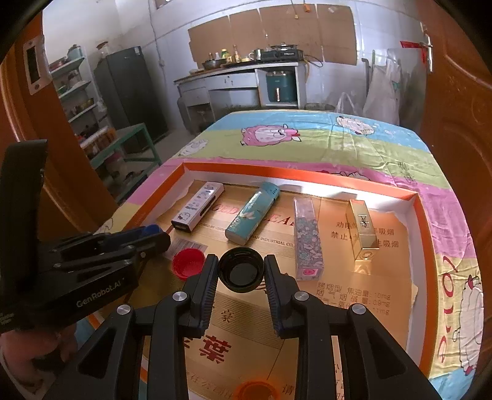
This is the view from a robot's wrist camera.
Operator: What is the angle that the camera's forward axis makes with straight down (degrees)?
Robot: Approx. 49 degrees
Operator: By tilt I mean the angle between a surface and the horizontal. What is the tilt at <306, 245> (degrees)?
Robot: Approx. 5 degrees
